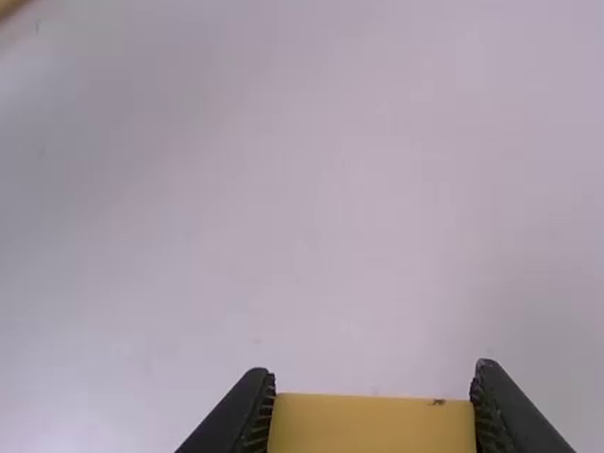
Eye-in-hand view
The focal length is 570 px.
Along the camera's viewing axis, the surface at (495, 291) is 24.0 cm out.
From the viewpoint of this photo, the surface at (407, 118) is 26.4 cm away.
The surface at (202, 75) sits 30.8 cm from the camera.
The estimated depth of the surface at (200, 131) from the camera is 30.4 cm.
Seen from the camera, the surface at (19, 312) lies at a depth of 33.1 cm.
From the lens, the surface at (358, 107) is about 27.3 cm away.
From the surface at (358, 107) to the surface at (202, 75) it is 9.2 cm.
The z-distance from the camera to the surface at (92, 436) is 30.4 cm.
